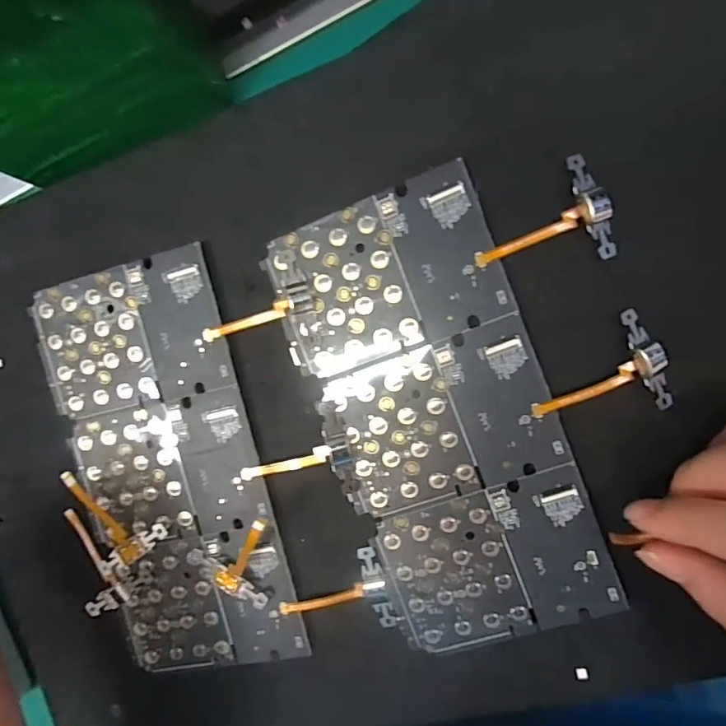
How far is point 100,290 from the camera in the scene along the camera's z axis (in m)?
0.194

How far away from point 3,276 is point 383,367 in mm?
164

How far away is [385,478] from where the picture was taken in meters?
0.185

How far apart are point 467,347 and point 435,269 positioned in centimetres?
3.0

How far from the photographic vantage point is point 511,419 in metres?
0.176

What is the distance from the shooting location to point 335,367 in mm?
184

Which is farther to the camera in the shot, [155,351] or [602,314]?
[155,351]

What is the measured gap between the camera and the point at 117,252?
200 millimetres

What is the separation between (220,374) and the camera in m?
0.191

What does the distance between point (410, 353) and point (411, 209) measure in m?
0.050

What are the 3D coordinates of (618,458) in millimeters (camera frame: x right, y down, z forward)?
(89, 33, 174)

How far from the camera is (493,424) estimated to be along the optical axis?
17.7 cm

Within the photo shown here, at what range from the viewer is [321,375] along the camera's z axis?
0.605ft

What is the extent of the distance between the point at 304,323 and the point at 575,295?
3.74 inches

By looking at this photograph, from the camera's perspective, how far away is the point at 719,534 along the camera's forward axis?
0.137 m

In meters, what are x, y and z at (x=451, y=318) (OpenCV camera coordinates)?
(0.031, -0.016, 0.175)

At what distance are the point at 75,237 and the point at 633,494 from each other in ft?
0.774

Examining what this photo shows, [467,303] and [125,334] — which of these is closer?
[467,303]

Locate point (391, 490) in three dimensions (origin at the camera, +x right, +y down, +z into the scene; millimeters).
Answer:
(11, 48, 185)

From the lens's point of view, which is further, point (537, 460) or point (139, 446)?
point (139, 446)

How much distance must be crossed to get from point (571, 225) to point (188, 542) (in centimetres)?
18.7
